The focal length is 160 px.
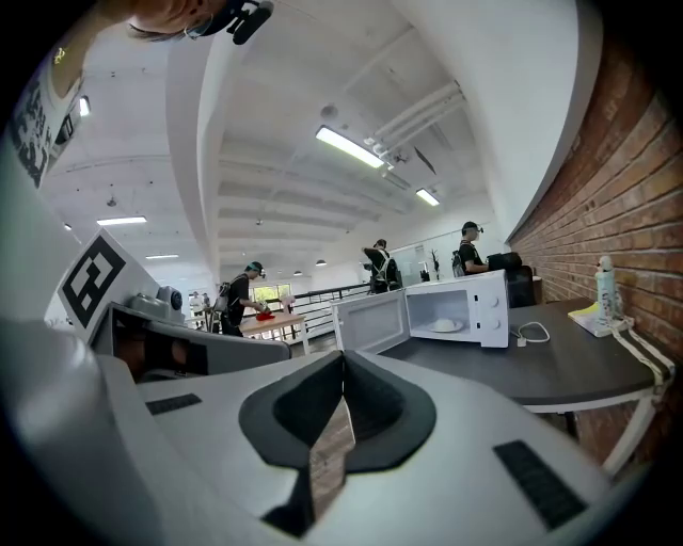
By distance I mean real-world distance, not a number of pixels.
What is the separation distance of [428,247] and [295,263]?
4.572 metres

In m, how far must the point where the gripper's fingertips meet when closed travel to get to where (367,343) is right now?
0.580

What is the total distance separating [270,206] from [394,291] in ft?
13.609

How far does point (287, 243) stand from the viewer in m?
5.551

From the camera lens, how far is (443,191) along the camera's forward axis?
147.07 inches

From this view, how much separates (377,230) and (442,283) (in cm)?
554.0

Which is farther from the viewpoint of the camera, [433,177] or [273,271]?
[273,271]

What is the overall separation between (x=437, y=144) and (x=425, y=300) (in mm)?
2953

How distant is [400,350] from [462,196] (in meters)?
5.154

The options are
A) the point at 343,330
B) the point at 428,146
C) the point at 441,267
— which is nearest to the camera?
the point at 343,330

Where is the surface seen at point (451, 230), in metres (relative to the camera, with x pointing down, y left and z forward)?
(-1.201, -3.202, 4.190)

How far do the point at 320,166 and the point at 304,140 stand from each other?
0.833 m

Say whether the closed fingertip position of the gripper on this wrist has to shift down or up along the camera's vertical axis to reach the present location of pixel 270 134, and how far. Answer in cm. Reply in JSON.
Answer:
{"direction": "up", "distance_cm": 207.7}

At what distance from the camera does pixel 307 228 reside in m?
5.272

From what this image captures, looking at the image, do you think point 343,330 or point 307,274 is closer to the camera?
point 343,330

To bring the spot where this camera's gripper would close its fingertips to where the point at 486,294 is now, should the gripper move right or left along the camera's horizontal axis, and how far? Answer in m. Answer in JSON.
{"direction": "right", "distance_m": 0.479}

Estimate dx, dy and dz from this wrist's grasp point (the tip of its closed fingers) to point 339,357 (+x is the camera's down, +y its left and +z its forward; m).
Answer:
(0.003, -0.004, -0.010)

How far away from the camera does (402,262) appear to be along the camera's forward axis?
547.0 cm

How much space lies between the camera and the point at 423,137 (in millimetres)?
1996

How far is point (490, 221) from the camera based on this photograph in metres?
3.343

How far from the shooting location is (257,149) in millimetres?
2040

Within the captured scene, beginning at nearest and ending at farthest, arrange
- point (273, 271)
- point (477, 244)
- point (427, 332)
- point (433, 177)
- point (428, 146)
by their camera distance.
point (427, 332)
point (428, 146)
point (433, 177)
point (477, 244)
point (273, 271)

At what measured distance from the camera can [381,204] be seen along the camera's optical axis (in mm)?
4400

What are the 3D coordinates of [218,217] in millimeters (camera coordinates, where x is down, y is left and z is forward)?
(-1361, 3153, 3321)

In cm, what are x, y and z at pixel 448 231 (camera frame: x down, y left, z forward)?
(-118.0, -313.6, 426.4)

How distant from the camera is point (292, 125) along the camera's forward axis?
1.766 metres

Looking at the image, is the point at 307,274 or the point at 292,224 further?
the point at 307,274
